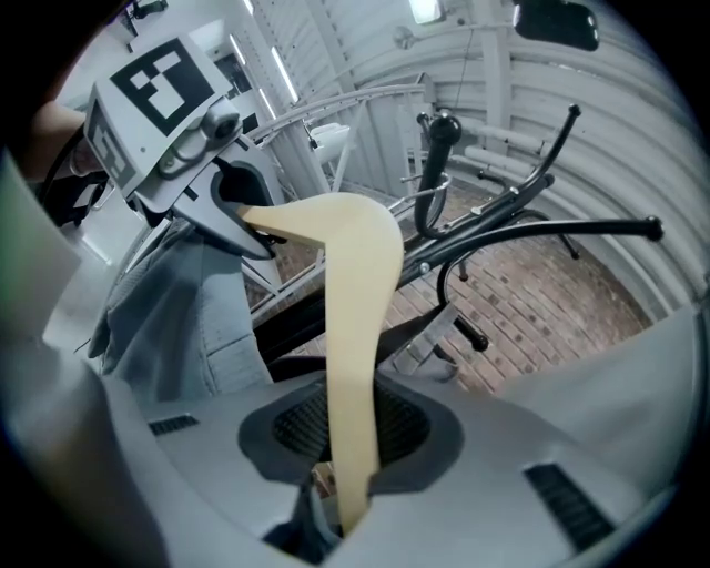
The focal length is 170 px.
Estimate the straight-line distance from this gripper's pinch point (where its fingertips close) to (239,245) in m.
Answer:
0.12

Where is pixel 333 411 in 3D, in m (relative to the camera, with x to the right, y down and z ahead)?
(-0.013, 0.070, 0.080)

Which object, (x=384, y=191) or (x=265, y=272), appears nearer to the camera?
(x=265, y=272)

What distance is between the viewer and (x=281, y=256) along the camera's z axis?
1.09 m

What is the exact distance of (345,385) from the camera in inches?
3.24

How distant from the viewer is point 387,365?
117mm

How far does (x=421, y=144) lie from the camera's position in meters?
1.15

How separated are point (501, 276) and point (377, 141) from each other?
90.2 cm

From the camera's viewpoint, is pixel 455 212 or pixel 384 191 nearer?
pixel 455 212

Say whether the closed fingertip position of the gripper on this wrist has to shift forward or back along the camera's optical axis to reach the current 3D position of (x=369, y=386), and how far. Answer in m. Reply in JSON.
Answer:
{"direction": "back", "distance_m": 0.022}

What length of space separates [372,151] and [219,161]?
100.9 centimetres

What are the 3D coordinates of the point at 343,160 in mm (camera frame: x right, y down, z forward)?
(-47, -449, 524)

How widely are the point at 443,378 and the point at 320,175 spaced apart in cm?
69.0

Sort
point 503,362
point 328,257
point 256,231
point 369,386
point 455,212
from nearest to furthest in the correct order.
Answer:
point 369,386, point 328,257, point 256,231, point 503,362, point 455,212

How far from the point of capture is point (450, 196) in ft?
3.23

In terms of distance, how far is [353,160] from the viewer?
1.05m

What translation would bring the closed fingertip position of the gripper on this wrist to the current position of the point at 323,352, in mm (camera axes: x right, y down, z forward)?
(-131, 232, 559)

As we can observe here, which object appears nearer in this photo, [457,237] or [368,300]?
[368,300]

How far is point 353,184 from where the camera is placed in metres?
1.29

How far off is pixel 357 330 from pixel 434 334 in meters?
0.09

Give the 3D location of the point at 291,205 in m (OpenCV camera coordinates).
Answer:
(-0.050, -0.061, 0.118)

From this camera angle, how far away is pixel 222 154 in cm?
9.5

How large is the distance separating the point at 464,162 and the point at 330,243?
4.622 feet

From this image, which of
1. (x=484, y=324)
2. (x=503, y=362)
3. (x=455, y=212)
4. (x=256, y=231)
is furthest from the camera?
(x=455, y=212)

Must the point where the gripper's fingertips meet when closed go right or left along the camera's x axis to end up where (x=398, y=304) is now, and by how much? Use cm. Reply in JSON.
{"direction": "right", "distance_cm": 18.2}

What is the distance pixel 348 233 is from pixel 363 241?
11 mm

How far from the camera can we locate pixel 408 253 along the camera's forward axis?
16.4 centimetres
